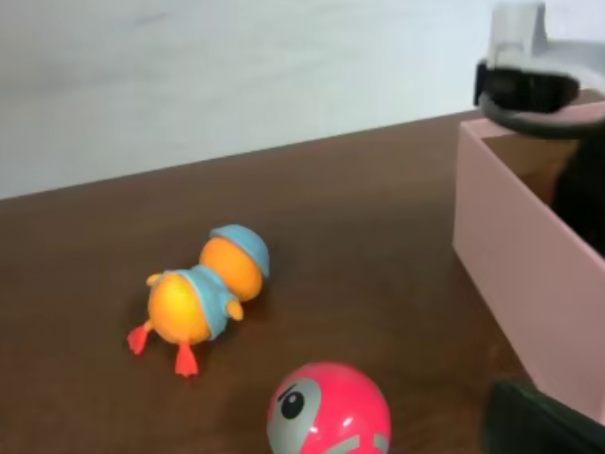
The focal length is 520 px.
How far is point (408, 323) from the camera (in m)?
0.341
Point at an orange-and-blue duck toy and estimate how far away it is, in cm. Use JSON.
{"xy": [196, 295], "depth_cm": 33.6}
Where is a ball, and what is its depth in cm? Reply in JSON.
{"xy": [328, 425], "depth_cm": 22.4}
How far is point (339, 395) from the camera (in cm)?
23.0
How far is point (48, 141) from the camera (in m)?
0.606
